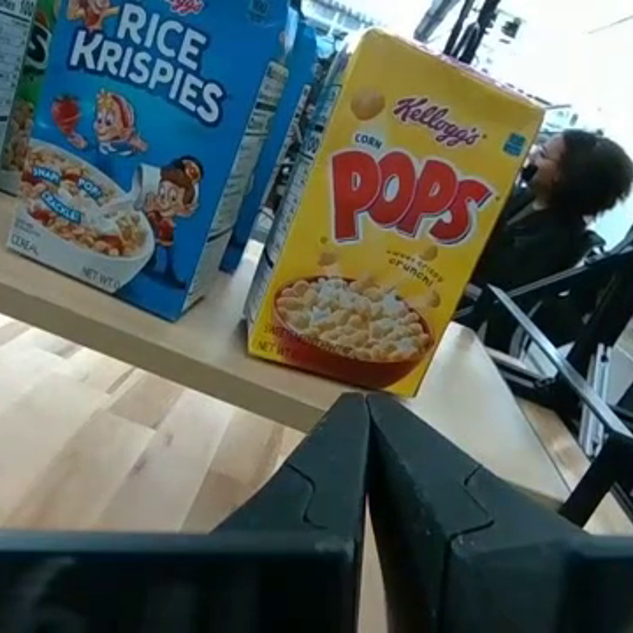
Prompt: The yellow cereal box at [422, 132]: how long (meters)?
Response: 0.122 m

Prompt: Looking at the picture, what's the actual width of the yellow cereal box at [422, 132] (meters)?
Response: 0.077 m

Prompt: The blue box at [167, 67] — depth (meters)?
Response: 0.195 m

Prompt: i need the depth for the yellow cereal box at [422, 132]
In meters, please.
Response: 0.202 m

